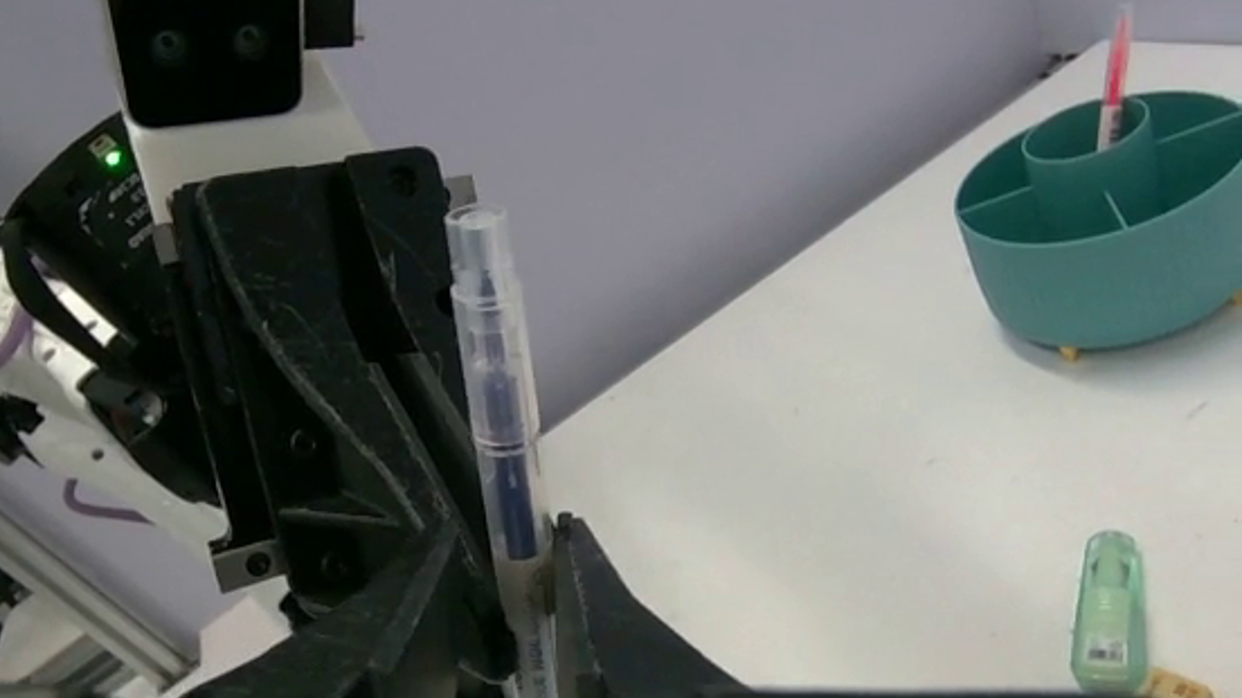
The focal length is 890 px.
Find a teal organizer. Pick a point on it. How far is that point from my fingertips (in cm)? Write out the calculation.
Where the fingertips would meet: at (506, 540), depth ≈ 14.9 cm
Teal organizer: at (1099, 251), depth ≈ 46.2 cm
Forward = object depth - fingertip depth = 46.2 - 14.9 = 31.3 cm
Right of the fingertips ≈ 30.1 cm
Down from the fingertips ≈ -11.2 cm
Total distance = √(forward² + right² + down²) = √(31.3² + 30.1² + (-11.2)²) = 44.8 cm
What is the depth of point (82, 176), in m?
0.253
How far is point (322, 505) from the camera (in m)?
0.198
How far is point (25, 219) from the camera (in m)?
0.253
